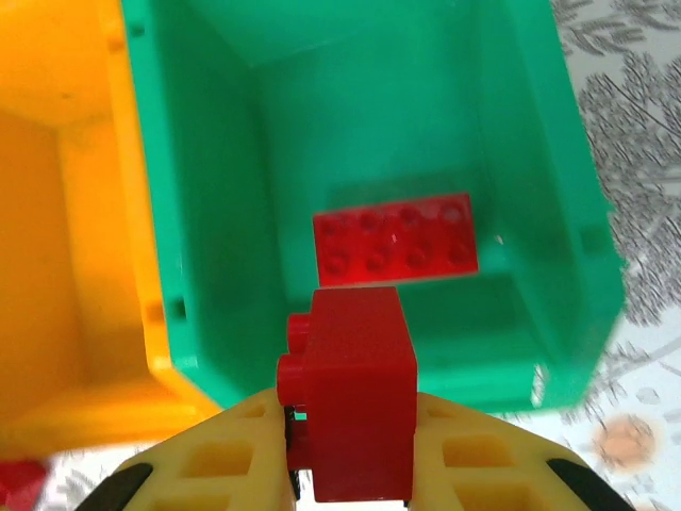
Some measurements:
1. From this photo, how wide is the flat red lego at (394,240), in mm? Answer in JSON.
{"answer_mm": 32}
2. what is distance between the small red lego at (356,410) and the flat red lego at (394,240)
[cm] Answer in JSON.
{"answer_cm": 10.0}
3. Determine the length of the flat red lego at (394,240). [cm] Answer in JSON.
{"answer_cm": 6.2}
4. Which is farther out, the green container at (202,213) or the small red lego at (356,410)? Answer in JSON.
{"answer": "green container"}
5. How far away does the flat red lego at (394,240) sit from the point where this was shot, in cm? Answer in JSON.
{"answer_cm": 16.5}
